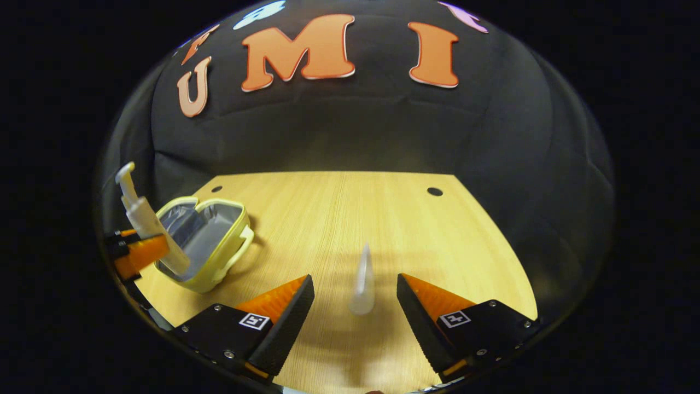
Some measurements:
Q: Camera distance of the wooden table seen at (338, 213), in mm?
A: 467
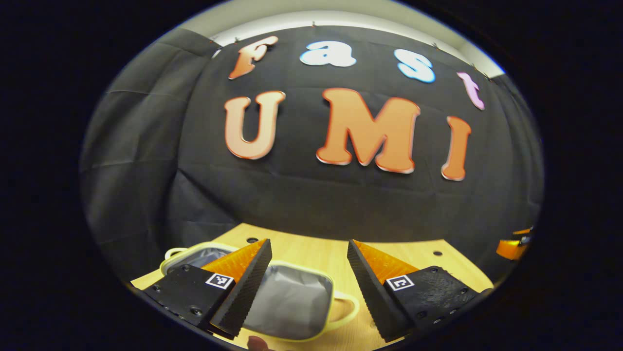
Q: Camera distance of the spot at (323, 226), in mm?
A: 669
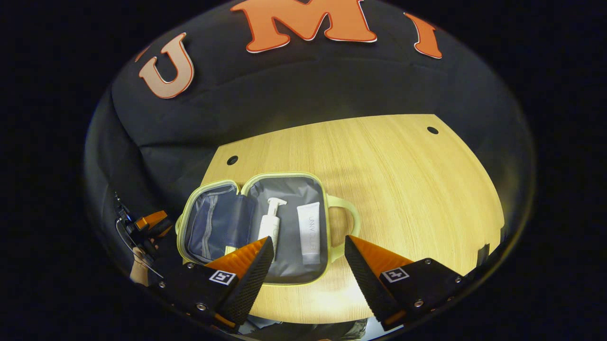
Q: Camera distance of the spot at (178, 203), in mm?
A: 657
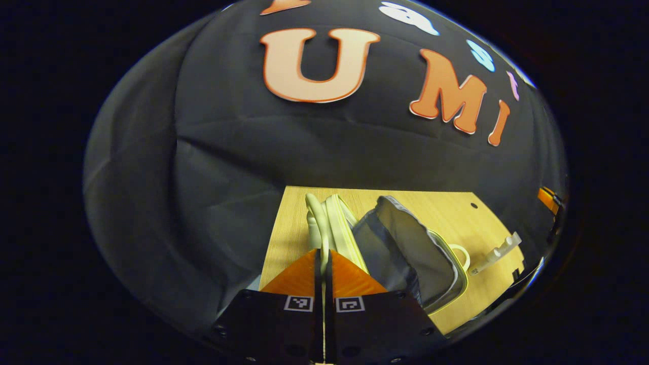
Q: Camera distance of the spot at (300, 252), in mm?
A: 351
